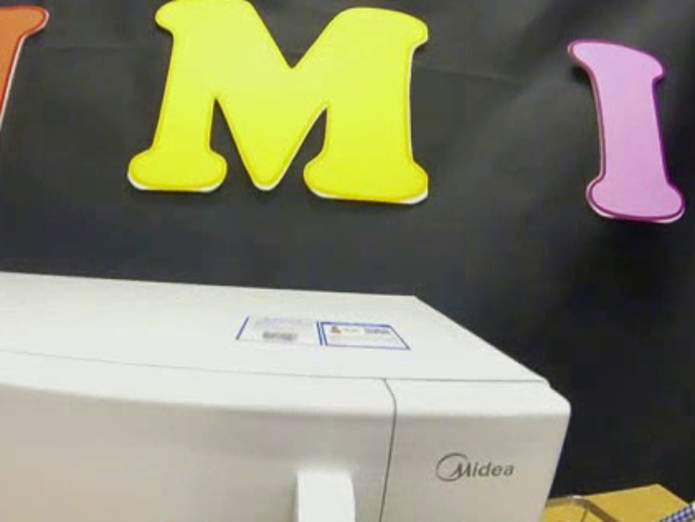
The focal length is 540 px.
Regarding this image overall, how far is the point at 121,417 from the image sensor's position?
16.9cm

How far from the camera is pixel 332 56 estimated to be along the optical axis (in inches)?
23.97

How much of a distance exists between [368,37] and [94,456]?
61.6 cm

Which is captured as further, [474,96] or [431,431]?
[474,96]

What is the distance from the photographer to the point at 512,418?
0.617ft

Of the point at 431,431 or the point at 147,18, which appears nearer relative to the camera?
the point at 431,431

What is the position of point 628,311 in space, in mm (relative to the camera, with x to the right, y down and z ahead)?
(387, 71, 651)

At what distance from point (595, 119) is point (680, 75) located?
0.229 meters

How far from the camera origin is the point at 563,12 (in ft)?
2.148

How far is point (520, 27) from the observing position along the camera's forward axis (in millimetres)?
648

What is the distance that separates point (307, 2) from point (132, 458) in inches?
25.11

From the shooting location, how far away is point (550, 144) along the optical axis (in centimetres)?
63.0

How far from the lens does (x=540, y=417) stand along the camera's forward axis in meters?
0.189

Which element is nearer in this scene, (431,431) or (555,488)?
(431,431)

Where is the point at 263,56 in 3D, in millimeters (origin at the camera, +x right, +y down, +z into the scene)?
(-100, -285, 596)

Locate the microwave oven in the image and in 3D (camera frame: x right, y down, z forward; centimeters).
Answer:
(169, 479), at (-6.7, 9.2, 17.3)

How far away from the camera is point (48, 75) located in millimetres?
546

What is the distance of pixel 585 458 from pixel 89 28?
0.938 meters
